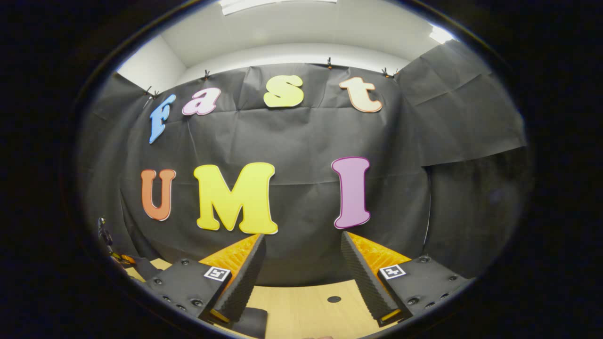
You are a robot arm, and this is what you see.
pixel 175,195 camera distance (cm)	58.5
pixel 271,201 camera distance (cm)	61.9
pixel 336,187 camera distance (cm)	62.7
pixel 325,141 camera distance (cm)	72.1
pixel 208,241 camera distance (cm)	52.9
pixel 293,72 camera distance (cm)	87.8
